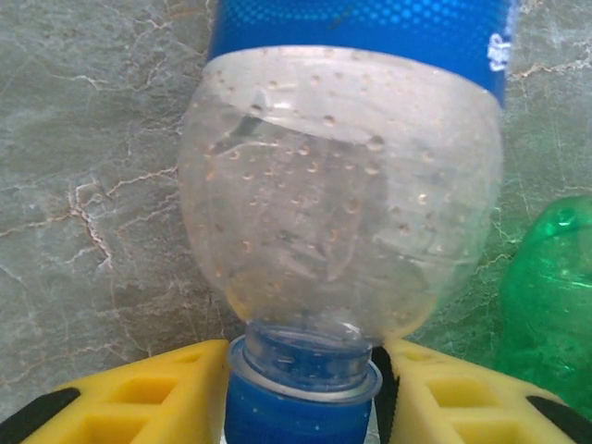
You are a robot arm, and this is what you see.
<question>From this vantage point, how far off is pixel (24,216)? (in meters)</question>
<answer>Looks like 0.087 meters.</answer>
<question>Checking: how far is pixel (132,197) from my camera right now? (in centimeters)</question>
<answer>It's roughly 9.3 centimeters from the lens.</answer>
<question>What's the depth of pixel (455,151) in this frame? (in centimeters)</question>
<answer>6.2 centimeters, roughly.</answer>
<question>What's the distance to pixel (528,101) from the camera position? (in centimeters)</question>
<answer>Around 12.0 centimeters.</answer>
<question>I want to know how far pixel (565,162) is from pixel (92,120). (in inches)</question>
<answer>~5.8 inches</answer>
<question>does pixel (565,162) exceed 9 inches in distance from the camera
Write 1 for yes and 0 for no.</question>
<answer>0</answer>
